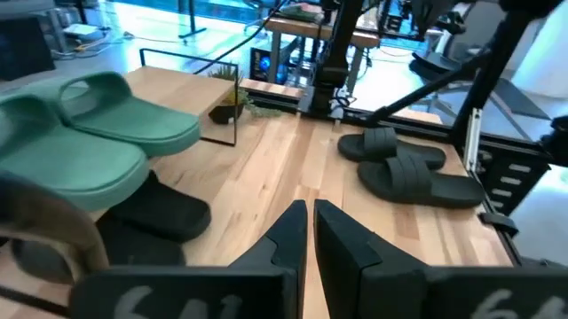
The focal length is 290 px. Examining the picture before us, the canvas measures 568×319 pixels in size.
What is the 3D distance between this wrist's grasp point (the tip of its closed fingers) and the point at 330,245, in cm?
3.1

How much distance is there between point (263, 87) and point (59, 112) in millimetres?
685

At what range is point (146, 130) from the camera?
33.4 centimetres

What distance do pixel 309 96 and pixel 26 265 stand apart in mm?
715

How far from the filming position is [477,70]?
69.5 cm

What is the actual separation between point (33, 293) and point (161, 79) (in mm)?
374

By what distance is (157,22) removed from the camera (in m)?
4.39

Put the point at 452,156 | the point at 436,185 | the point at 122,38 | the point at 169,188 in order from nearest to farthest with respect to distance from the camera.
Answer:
the point at 169,188 < the point at 436,185 < the point at 452,156 < the point at 122,38

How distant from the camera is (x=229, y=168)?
0.58m

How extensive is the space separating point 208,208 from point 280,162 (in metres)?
0.21

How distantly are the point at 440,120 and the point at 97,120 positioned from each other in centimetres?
87.7

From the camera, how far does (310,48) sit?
3.06 metres

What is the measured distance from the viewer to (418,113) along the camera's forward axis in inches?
34.99

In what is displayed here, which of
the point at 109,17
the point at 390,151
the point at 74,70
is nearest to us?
the point at 390,151

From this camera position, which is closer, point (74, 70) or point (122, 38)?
point (74, 70)

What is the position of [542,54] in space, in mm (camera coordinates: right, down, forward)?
(3238, -1360, 3588)

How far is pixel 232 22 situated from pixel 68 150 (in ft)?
16.23

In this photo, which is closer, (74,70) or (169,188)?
(169,188)

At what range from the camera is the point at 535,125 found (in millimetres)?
2990

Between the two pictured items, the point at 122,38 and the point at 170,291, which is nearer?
the point at 170,291

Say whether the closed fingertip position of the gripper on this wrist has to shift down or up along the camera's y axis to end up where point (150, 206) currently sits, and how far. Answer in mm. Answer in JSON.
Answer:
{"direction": "down", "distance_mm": 49}

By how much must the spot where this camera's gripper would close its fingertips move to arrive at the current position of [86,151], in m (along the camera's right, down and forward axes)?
(-0.214, -0.030, 0.182)

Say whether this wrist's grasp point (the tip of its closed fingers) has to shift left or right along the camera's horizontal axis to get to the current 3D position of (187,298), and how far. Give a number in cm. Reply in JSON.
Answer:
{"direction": "left", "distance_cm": 2.2}

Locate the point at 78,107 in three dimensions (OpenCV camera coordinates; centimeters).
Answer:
(-26.0, -6.9, 35.7)

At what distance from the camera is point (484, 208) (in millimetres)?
560

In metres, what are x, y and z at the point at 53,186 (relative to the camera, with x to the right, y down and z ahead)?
(-0.202, 0.021, 0.248)

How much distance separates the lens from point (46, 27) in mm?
2996
